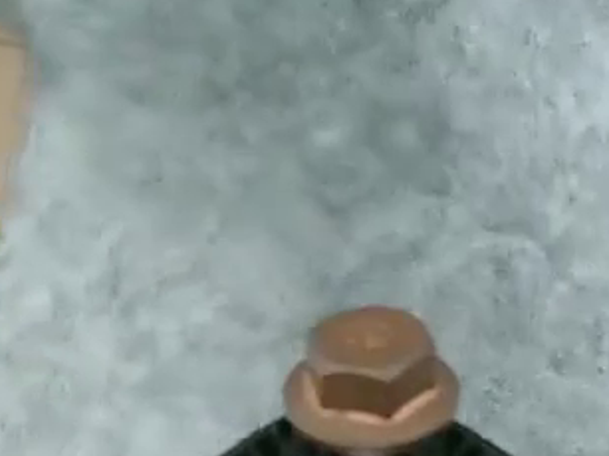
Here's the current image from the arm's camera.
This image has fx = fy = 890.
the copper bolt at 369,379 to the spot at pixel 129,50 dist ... 11.8 centimetres
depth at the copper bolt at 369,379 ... 10.2 centimetres
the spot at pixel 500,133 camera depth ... 18.1 centimetres
